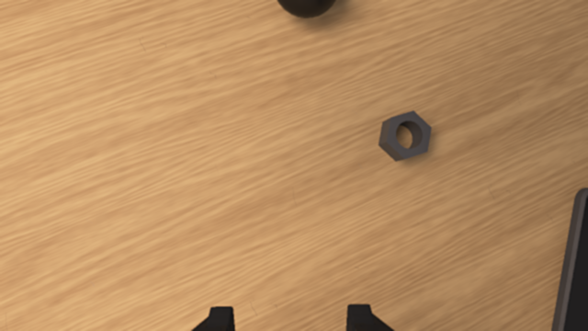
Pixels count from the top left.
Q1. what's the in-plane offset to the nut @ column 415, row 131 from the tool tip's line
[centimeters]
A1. 7.7 cm to the right, 2.4 cm up

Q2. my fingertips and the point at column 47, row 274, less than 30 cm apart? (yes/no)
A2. yes

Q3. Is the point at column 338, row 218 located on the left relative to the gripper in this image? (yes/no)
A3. no

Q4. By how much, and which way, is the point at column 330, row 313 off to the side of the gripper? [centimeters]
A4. 2.3 cm to the right

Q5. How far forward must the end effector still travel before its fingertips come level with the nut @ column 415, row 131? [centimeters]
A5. about 12.4 cm

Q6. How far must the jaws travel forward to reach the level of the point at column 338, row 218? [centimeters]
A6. about 10.0 cm

